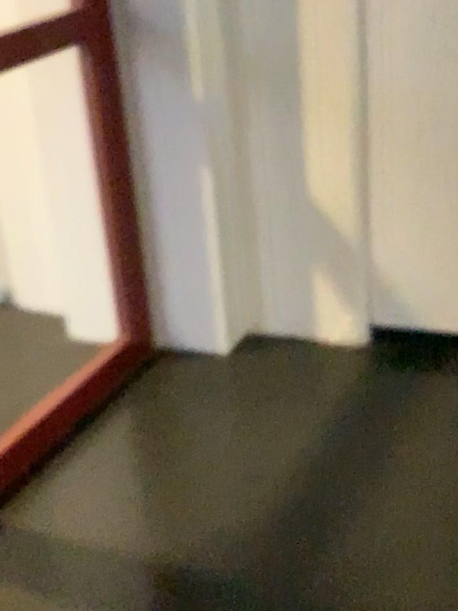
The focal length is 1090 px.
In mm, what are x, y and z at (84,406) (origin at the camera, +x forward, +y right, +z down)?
(3156, -421, 294)

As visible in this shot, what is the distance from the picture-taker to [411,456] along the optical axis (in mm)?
2841

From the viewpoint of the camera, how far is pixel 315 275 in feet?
11.0

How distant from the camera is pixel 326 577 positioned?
7.86 ft

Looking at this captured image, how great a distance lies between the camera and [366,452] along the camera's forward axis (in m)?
2.88

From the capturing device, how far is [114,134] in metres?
3.18

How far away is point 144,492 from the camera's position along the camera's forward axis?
278 cm

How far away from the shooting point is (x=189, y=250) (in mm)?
3378

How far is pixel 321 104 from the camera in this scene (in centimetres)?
314

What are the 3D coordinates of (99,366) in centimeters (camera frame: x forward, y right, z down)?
(329, -39, 18)

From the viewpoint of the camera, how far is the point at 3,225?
12.4 ft
